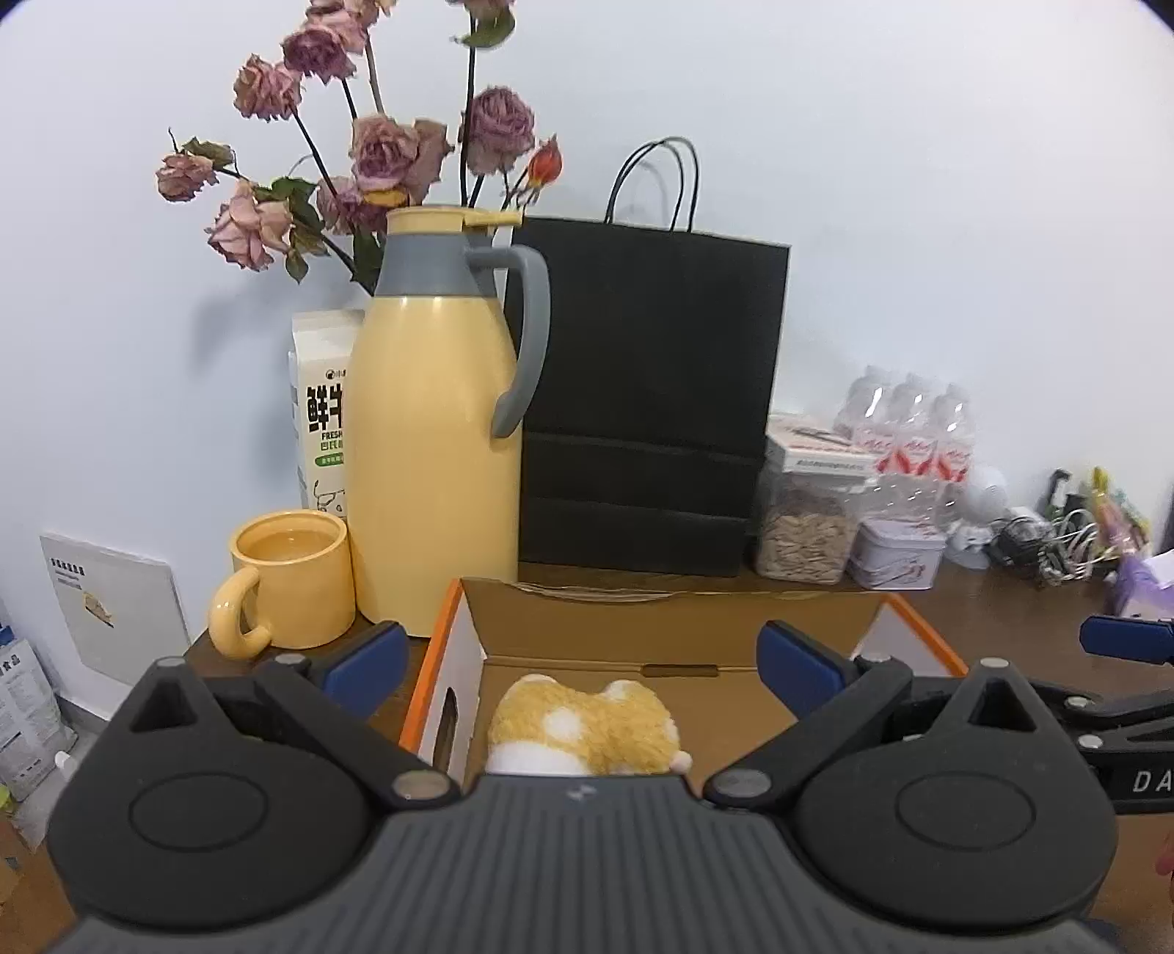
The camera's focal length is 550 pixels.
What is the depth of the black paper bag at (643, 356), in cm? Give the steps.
Physical span: about 33.1 cm
Edges: (628, 570), (652, 228)
Apparent span = sqrt((652 - 628)^2 + (570 - 228)^2) = 343 px
Distance = focal length * physical span / apparent span = 550 * 33.1 / 343 = 53.1 cm
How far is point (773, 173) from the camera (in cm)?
51.6
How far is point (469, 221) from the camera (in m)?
0.33
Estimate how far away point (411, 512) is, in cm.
37.2
